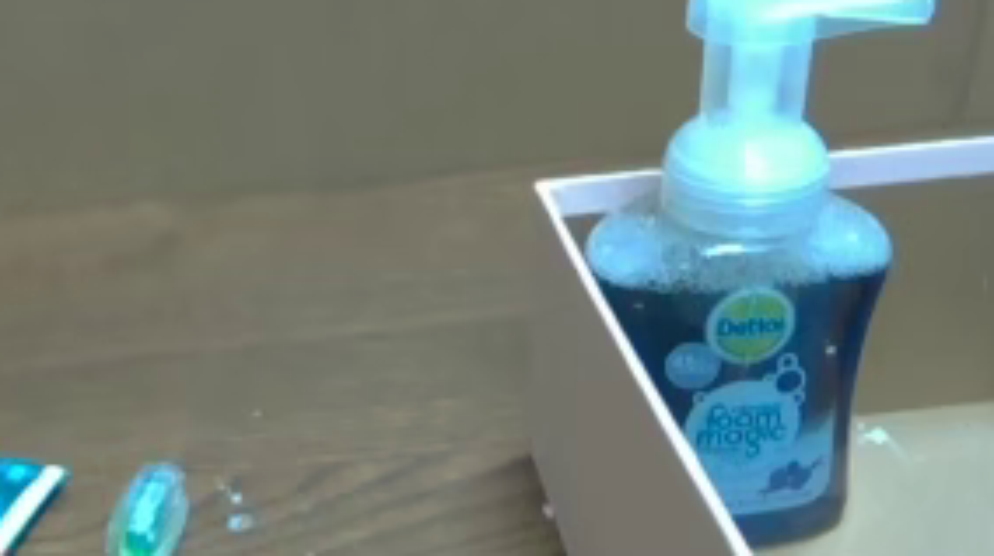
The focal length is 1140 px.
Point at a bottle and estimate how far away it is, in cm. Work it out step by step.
Position in the image: (740, 264)
Endpoints: (597, 224), (883, 272)
Size in pixels = sqrt((883 - 597)^2 + (272 - 224)^2) = 290 px
True size ≈ 7.8 cm
Depth = focal length * true size / size in pixels = 1140 * 7.8 / 290 = 30.7 cm
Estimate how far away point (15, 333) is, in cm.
50.3
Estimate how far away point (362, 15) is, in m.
0.575
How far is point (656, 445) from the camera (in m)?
0.249
